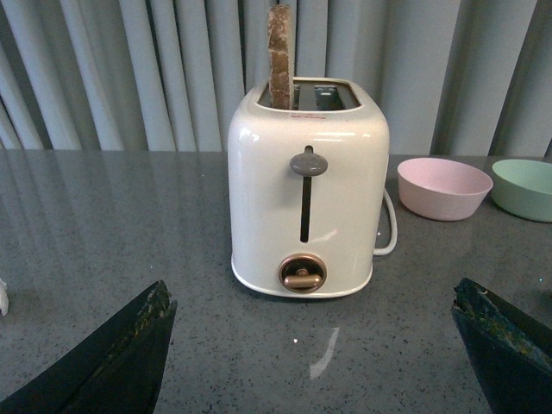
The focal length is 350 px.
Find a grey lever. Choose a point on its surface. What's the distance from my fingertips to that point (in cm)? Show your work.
Where the fingertips would meet: pixel (306, 284), depth ≈ 10.2 cm
Grey lever: pixel (309, 164), depth ≈ 21.1 cm
Forward = object depth - fingertip depth = 21.1 - 10.2 = 10.9 cm
Right of the fingertips ≈ 1.2 cm
Down from the fingertips ≈ -5.1 cm
Straight-line distance = sqrt(forward^2 + right^2 + down^2) = sqrt(10.9^2 + 1.2^2 + (-5.1)^2) = 12.1 cm
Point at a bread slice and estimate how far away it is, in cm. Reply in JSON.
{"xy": [280, 17], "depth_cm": 27.8}
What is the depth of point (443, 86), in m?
0.604
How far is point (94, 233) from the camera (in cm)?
41.0
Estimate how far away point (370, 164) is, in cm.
24.3
